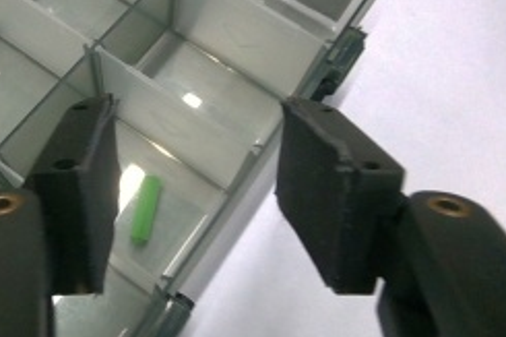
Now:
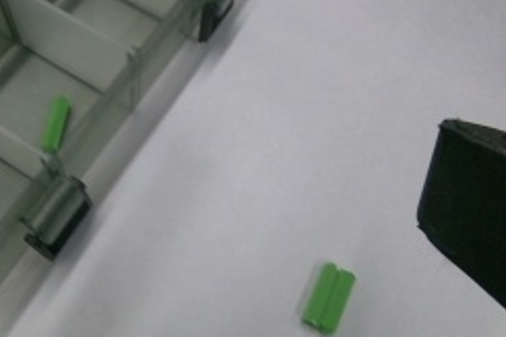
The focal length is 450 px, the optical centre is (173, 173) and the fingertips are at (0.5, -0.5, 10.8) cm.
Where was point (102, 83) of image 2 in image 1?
[210, 171]
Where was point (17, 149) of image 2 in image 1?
[137, 272]
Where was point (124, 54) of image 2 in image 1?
[245, 150]
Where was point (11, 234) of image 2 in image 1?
out of view
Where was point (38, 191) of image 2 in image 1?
[148, 319]
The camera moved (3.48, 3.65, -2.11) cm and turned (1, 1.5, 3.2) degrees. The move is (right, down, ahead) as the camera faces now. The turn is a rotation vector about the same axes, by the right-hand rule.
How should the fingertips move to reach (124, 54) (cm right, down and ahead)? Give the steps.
Match in image 1: (245, 150)
Lens distortion: small
Corrected for the turn = (245, 150) rotated by (-1, -1.5, -3.2) degrees = (232, 154)
Shift in x = 232 - 124 = 108 px
Pixels from centre = 232 - 173 = 59 px
Depth = (focal length × move right - pixels from centre × move ahead) / shift = (450 × 3.48 - 59 × (-2.11)) / 108 = (1566 - (-124.49)) / 108 = 1690.49 / 108 = 15.7 cm
Right of the camera = (x - centre x) × depth / focal length = (124 - 173) × 15.7 / 450 = -1.7 cm
Down from the camera = (y - centre y) × depth / focal length = (54 - 173) × 15.7 / 450 = -4.2 cm
From the fingertips = (right, down, depth) - fingertips = (-1.7, -4.2, 15.7) - (0.5, -0.5, 10.8) = (-2.2, -3.7, 4.9) cm
Is that point where the fingertips would close? no
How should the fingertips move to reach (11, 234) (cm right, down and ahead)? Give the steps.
Match in image 1: out of view, so can't triangulate
Estimated depth ≈ 14.0 cm
Right of the camera = (x - centre x) × depth / focal length = (11 - 173) × 14.0 / 450 = -5.0 cm
Down from the camera = (y - centre y) × depth / focal length = (234 - 173) × 14.0 / 450 = 1.9 cm
From the fingertips = (right, down, depth) - fingertips = (-5.0, 1.9, 14.0) - (0.5, -0.5, 10.8) = (-5.5, 2.4, 3.2) cm
Is that point where the fingertips would close? no
